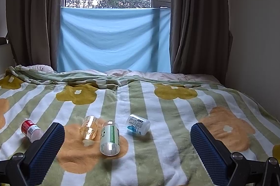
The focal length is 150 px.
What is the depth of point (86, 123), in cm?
56.8
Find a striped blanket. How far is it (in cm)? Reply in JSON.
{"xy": [150, 171], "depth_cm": 36.3}
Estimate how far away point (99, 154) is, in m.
0.43
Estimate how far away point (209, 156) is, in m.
0.08
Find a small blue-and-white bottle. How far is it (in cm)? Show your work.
Location: (137, 124)
Opposite edges: (126, 121), (149, 130)
Span in the image = sqrt((149 - 126)^2 + (130 - 121)^2) = 25 px
True span: about 9.2 cm
Distance = focal length * true span / span in the image = 150 * 9.2 / 25 = 55.2 cm
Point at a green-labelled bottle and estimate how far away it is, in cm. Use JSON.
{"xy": [109, 138], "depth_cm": 42.7}
